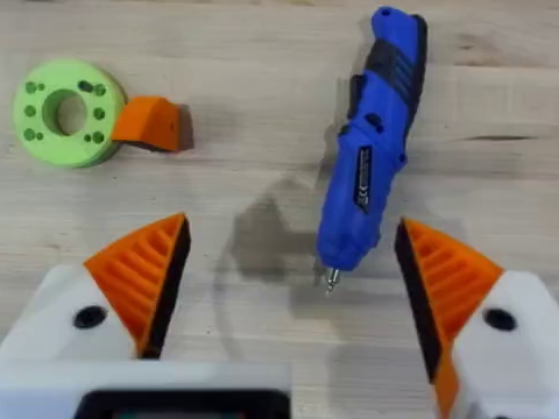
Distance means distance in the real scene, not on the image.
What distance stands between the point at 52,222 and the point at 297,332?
0.761ft

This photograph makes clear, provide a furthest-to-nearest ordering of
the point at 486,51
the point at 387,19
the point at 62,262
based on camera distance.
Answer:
the point at 62,262
the point at 486,51
the point at 387,19

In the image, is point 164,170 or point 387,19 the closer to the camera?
point 387,19

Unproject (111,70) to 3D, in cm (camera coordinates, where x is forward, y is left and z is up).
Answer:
(36.2, 14.3, 11.9)

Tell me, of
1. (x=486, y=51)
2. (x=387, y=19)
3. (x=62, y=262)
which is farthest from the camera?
(x=62, y=262)

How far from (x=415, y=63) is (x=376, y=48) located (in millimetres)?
31

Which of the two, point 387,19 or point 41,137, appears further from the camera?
point 41,137

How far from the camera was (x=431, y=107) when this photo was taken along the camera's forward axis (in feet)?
1.152

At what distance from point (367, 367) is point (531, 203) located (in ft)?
0.637

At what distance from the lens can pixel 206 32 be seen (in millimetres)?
357

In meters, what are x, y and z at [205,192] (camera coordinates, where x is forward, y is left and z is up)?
(0.363, 0.063, 0.015)

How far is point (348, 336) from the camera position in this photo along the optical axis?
363mm

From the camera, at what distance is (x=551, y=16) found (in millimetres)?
344

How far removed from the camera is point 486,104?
1.144ft

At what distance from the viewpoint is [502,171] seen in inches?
13.80

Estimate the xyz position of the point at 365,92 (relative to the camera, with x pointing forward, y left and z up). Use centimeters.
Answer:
(32.0, -6.5, 8.9)

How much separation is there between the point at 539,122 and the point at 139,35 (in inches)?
13.47

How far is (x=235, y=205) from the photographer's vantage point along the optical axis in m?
0.362

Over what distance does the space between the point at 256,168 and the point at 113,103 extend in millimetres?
126

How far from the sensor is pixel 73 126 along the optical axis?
0.365 meters

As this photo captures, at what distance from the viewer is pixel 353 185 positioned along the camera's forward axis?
0.315m

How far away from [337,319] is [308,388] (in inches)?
2.55
